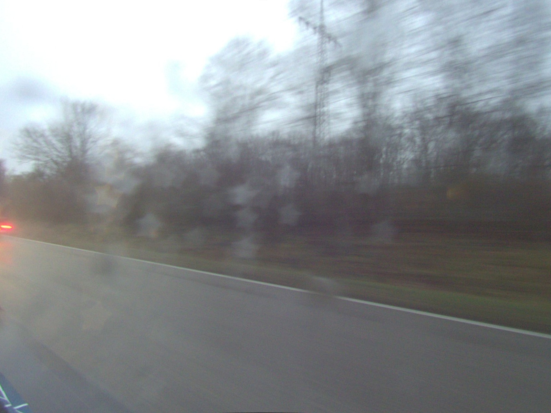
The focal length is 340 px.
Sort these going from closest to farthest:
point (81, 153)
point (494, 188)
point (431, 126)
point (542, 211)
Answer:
point (542, 211) → point (494, 188) → point (431, 126) → point (81, 153)

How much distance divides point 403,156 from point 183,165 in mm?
9790

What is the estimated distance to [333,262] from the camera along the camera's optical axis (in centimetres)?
921

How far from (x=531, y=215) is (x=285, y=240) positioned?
6.33m

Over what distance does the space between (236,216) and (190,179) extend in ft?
11.2

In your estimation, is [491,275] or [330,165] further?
[330,165]

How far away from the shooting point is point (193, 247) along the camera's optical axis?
13.2 m

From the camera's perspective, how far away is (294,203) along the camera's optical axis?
14017mm

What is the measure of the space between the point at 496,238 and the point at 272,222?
6.87 meters

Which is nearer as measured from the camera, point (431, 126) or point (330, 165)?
point (431, 126)

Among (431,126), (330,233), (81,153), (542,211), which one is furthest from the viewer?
(81,153)

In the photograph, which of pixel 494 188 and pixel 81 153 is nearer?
pixel 494 188

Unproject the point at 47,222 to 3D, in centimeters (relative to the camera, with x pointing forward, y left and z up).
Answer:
(2829, 1917, -131)

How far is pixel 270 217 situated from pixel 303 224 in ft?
5.06

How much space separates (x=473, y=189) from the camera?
8318 millimetres

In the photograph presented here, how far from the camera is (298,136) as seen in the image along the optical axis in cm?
1175

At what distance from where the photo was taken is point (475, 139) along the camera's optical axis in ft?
27.7

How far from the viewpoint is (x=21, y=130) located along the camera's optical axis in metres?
28.4

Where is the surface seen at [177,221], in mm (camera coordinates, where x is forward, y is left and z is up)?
(15941, 4574, -671)

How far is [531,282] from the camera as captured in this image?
6.49 meters

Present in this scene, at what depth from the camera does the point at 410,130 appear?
30.4 ft

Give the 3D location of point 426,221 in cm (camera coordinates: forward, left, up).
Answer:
(916, -396, -37)

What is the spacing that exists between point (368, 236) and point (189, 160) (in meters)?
9.72
